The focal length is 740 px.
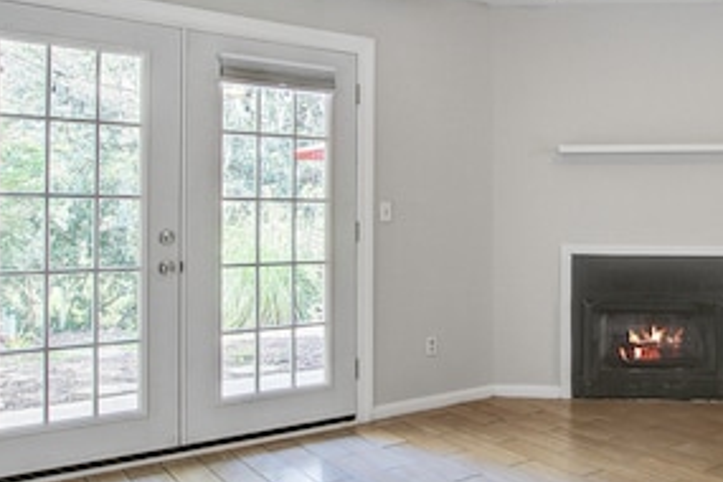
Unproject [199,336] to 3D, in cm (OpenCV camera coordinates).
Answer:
(-74, 46, 388)

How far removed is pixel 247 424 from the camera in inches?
158

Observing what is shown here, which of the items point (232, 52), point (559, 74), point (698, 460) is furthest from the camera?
point (559, 74)

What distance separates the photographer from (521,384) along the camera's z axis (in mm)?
4726

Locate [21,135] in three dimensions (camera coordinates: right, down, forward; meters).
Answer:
(-1.39, -0.45, 3.54)

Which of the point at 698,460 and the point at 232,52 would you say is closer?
the point at 698,460

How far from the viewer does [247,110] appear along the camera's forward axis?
13.1 ft

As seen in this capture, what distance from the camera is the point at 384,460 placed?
363 cm

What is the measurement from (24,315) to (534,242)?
2.76 metres

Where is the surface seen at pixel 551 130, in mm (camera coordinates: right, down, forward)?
(1234, -715, 4646)

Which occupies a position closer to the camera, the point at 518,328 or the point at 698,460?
the point at 698,460

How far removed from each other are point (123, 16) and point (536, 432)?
2.87 metres

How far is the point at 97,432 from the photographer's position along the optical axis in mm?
3706

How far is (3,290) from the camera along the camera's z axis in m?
3.53

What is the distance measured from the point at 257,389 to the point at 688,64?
126 inches

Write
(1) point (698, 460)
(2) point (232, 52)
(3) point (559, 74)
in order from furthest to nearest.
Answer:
(3) point (559, 74) > (2) point (232, 52) > (1) point (698, 460)

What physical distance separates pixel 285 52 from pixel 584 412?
8.68ft

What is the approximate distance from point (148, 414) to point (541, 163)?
263 cm

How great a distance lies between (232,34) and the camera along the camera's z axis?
154 inches

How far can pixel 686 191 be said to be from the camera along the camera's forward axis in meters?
4.39

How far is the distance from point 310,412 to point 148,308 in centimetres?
102

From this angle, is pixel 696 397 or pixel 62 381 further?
pixel 696 397

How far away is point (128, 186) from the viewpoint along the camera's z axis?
3.73 metres
